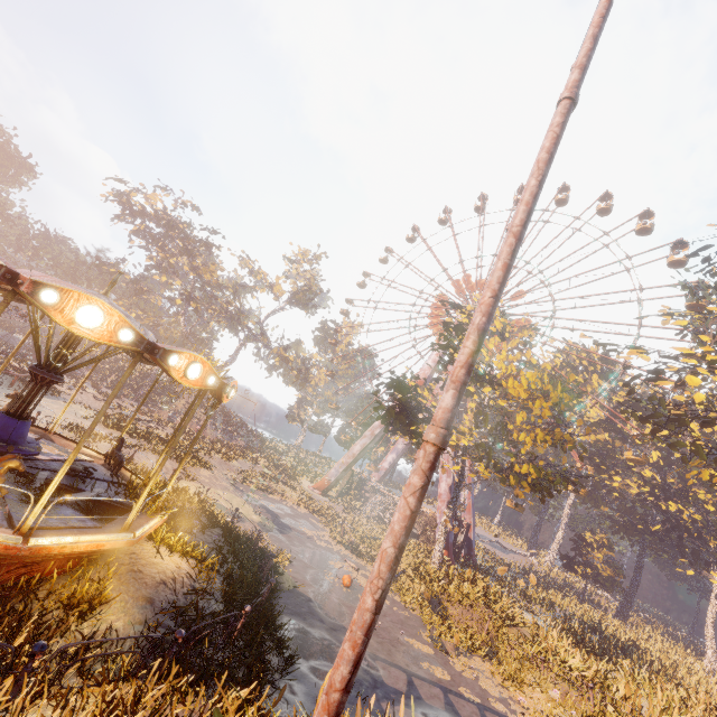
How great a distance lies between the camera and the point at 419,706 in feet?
32.1

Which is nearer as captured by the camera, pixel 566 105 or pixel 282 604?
pixel 566 105

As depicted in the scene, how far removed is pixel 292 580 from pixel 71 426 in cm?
1364

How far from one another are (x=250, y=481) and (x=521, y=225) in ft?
95.9

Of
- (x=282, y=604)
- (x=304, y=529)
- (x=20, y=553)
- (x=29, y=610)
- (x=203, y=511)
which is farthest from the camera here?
(x=304, y=529)

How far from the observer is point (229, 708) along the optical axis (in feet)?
17.1

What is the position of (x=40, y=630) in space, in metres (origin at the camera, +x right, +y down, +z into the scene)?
(-4.68, 4.00, 5.28)

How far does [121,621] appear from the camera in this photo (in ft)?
20.8

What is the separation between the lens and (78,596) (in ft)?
19.8

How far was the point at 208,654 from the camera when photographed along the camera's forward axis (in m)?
6.34

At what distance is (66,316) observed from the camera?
5645 mm

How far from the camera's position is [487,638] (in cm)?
1694

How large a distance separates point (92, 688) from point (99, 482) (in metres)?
5.73

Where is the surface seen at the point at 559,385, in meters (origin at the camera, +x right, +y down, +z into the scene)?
(12.17, 1.66, 21.69)

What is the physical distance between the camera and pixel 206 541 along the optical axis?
1163 centimetres

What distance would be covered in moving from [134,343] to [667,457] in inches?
2298

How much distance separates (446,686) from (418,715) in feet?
9.40

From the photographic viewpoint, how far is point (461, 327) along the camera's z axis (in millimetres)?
26219

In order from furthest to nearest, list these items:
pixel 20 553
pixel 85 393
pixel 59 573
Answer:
pixel 85 393, pixel 59 573, pixel 20 553

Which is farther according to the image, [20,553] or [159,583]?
[159,583]

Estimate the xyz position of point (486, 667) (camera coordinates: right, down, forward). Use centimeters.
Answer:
(526, 1266, 1470)

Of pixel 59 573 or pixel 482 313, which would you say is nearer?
pixel 482 313

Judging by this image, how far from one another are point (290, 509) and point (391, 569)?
26.8 metres
